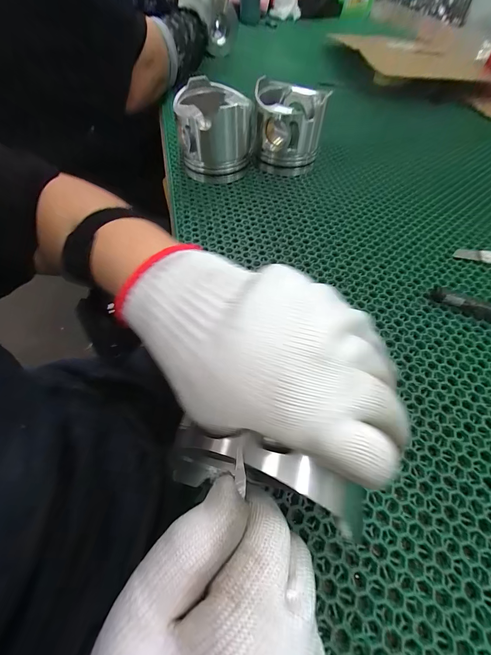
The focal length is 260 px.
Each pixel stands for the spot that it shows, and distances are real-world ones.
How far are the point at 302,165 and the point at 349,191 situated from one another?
0.086m

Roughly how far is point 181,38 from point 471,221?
0.699m

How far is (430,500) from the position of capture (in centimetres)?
20.3

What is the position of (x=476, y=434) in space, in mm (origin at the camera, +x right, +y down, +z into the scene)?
(200, 93, 228)

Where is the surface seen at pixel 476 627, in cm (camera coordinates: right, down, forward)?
(14.7, 19.0, 16.7)

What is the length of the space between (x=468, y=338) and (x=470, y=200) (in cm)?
44.6

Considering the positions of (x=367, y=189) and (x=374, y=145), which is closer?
(x=367, y=189)

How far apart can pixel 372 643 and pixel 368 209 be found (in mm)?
454

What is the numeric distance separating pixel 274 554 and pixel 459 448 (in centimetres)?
21.2

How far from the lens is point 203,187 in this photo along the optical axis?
0.417 meters

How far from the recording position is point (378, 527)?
193 millimetres

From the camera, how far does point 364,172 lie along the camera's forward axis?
0.453 meters

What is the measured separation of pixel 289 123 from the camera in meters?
0.382

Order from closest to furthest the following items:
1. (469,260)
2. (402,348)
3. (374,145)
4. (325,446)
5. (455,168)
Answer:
1. (325,446)
2. (402,348)
3. (469,260)
4. (455,168)
5. (374,145)

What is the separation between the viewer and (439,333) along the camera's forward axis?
11.12 inches

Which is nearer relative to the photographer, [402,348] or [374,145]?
[402,348]

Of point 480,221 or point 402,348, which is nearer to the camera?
point 402,348

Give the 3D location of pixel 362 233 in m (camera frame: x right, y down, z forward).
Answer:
(0.163, -0.131, 0.367)

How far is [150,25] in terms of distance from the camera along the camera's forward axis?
0.506m

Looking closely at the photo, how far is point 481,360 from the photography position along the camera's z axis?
266 mm

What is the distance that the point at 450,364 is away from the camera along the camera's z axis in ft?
0.866

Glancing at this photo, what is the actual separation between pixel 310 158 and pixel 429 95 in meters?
0.470

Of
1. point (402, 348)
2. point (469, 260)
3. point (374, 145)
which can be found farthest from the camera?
point (374, 145)
